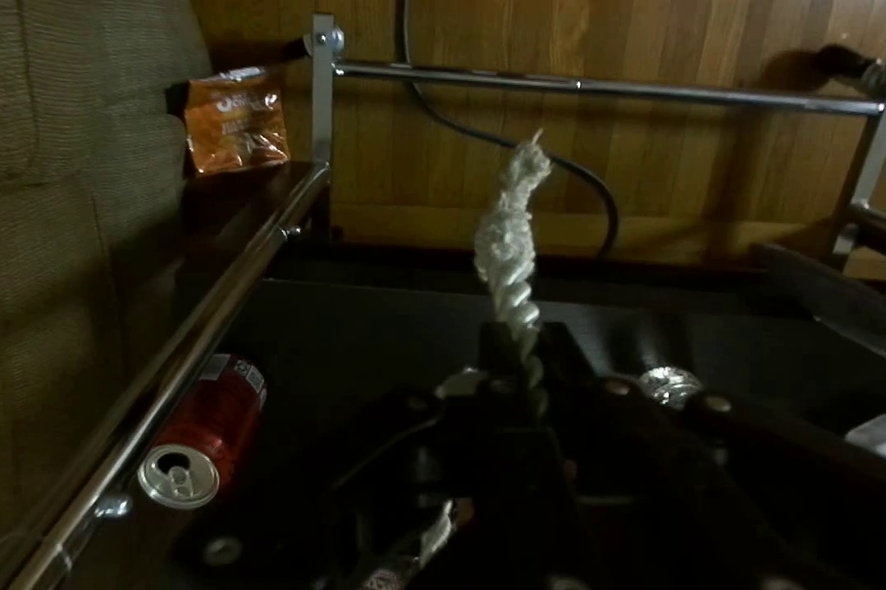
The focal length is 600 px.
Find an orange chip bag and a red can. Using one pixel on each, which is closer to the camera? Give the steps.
Orange chip bag: pixel (235, 115), depth ≈ 80.7 cm
Red can: pixel (188, 468), depth ≈ 40.0 cm
Comparison: 40.0 < 80.7
Closer to the camera: red can
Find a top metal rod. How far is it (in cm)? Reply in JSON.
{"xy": [377, 70], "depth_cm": 77.6}
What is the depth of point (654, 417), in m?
0.115
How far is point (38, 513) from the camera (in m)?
0.201
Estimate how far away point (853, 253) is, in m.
0.811
